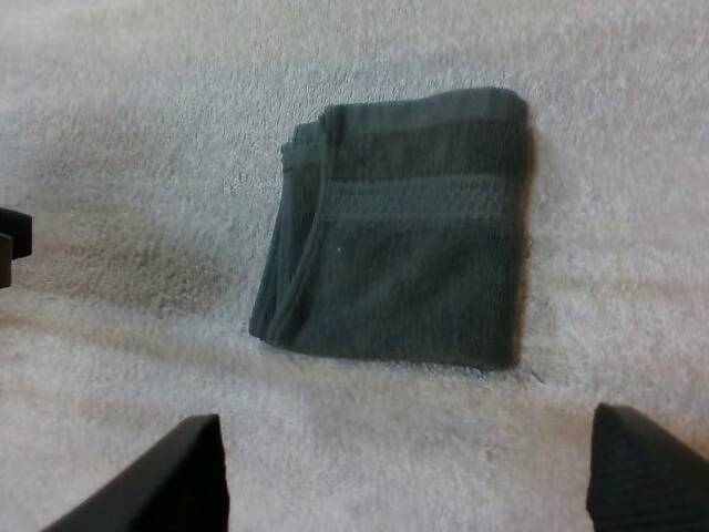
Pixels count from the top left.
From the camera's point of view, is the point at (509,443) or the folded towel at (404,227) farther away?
the folded towel at (404,227)
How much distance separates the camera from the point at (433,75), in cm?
44.5 cm
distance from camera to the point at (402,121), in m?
0.436 m
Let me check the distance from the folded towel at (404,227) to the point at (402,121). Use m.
0.074 m
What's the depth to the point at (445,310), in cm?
38.6 cm
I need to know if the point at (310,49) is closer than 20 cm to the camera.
nope
